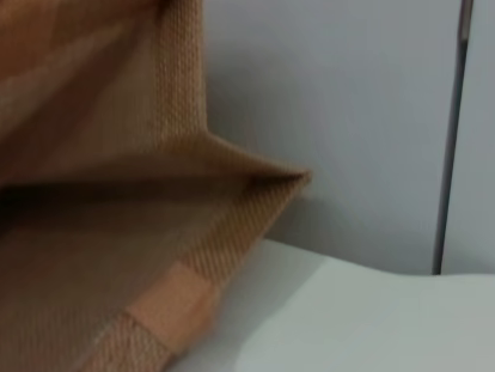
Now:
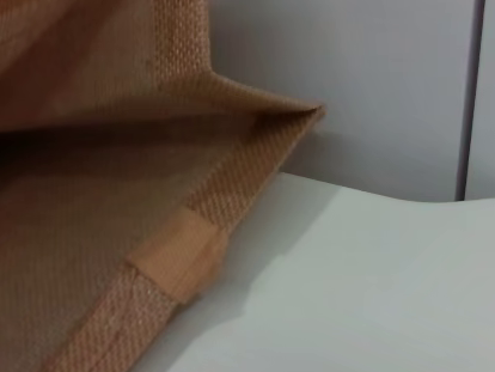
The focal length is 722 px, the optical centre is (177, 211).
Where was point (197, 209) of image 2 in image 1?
[192, 265]
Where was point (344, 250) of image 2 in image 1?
[329, 313]
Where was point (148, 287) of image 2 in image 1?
[146, 339]
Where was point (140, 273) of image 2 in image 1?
[137, 323]
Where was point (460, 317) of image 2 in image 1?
out of view
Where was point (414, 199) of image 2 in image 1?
[394, 268]
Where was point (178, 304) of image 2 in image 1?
[173, 354]
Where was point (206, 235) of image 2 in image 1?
[201, 292]
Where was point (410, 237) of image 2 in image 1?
[390, 303]
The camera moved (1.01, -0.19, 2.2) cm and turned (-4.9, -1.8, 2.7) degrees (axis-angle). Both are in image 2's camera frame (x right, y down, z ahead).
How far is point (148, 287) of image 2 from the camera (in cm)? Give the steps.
Match in image 1: (146, 339)
Lens distortion: small
Corrected for the turn = (146, 339) rotated by (4.9, 1.8, -2.7) degrees = (173, 277)
Disparity in x = 173 − 148 = 25 px
Pixels from centre = 173 − 177 = -4 px
Depth = (focal length × move right − pixels from centre × move ahead) / disparity = (722 × 1.01 − (-4) × 2.2) / 25 = (729.22 − (-8.8)) / 25 = 738.02 / 25 = 29.5 cm
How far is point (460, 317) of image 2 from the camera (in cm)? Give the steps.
Match in image 1: out of view, so can't triangulate
Depth ≈ 28.0 cm
